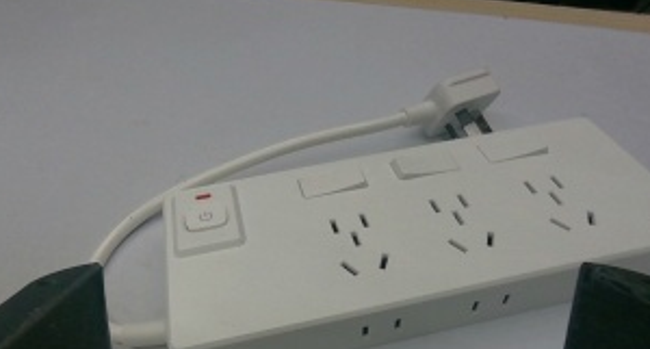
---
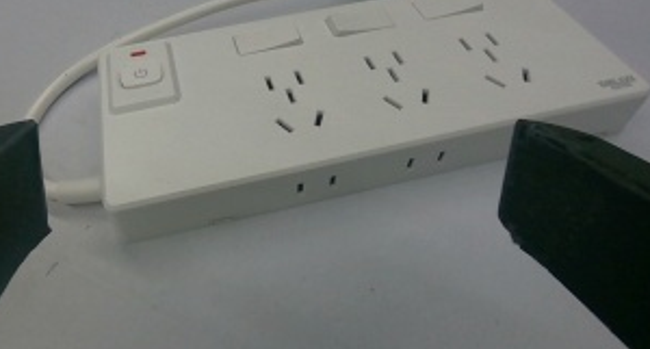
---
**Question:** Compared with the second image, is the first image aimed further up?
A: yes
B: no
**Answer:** A

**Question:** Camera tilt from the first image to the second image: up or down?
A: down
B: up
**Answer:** A

